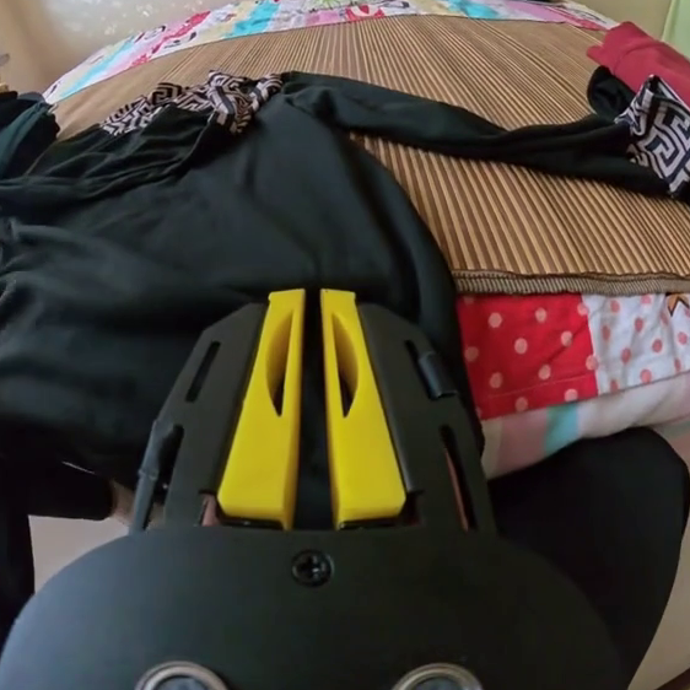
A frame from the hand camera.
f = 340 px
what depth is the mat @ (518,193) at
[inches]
Around 11.1 inches.
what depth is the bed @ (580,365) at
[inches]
Around 8.4 inches.
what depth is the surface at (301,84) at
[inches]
Around 16.0 inches.
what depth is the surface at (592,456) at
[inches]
Around 8.3 inches.
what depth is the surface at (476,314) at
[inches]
Around 9.1 inches.
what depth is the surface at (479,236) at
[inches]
Around 10.2 inches.
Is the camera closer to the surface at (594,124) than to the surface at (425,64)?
Yes.
